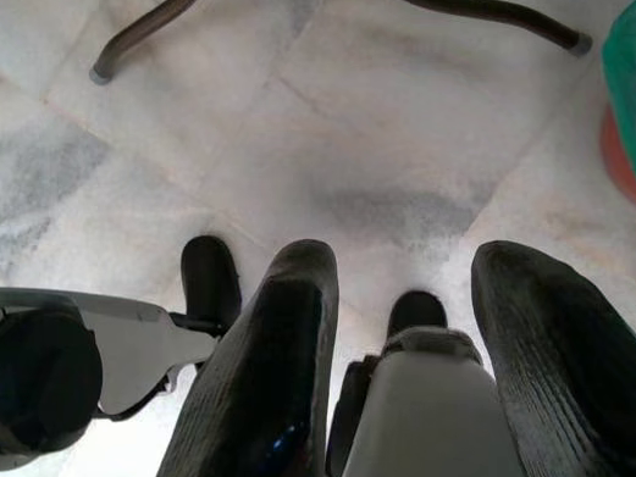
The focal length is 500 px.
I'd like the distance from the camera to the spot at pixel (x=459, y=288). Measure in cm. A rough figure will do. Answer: 61
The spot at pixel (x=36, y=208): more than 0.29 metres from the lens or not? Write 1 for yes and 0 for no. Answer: 1
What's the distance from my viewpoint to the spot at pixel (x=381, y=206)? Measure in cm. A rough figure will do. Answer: 63
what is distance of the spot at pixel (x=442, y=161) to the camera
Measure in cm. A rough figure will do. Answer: 62
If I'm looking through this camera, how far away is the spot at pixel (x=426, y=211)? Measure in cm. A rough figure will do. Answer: 62
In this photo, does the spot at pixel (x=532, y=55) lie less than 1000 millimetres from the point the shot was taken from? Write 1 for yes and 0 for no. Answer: 1
